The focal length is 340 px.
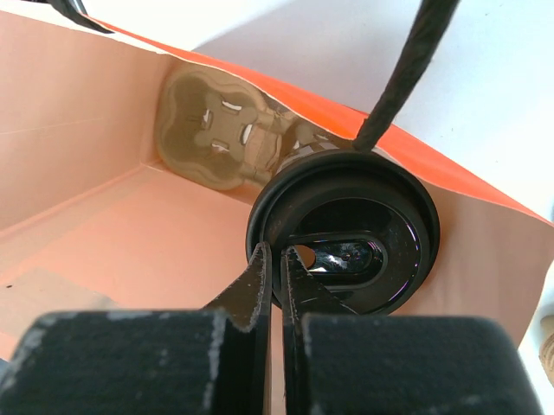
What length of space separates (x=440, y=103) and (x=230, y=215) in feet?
0.73

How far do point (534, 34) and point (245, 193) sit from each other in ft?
0.94

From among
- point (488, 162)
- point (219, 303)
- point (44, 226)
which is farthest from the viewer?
point (488, 162)

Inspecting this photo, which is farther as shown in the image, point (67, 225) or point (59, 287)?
point (67, 225)

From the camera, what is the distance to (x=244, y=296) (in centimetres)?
8.6

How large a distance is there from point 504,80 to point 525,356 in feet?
1.04

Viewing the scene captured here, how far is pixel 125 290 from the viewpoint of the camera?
7.01 inches

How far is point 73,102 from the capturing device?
0.20m

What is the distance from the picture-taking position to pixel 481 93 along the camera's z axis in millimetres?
310

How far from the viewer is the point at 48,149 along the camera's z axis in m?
0.20

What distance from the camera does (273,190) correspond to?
150 millimetres

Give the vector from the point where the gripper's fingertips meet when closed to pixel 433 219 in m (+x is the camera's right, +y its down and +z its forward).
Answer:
(0.070, -0.013, 0.003)

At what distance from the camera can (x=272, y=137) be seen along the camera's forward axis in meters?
0.29

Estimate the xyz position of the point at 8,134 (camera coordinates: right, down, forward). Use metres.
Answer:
(-0.135, -0.037, 0.166)

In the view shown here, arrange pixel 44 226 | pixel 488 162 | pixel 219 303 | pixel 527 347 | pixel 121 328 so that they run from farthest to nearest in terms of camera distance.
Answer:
pixel 527 347 > pixel 488 162 > pixel 44 226 > pixel 219 303 > pixel 121 328

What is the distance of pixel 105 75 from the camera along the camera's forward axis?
220 mm

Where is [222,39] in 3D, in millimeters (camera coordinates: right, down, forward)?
(-57, -164, 323)

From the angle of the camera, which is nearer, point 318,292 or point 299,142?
point 318,292

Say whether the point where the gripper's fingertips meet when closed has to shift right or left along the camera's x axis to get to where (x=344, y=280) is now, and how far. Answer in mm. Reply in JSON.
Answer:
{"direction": "right", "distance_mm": 31}

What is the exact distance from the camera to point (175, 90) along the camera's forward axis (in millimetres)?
299

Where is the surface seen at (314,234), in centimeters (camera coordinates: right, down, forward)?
(1.5, 1.1, 15.1)

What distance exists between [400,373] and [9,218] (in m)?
0.22

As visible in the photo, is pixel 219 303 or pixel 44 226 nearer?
pixel 219 303

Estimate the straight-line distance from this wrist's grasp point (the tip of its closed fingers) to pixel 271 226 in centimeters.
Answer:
1.0

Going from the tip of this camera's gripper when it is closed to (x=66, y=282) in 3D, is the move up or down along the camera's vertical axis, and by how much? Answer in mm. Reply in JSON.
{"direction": "down", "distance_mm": 19}

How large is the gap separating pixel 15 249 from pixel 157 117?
17.1 centimetres

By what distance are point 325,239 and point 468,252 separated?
63 millimetres
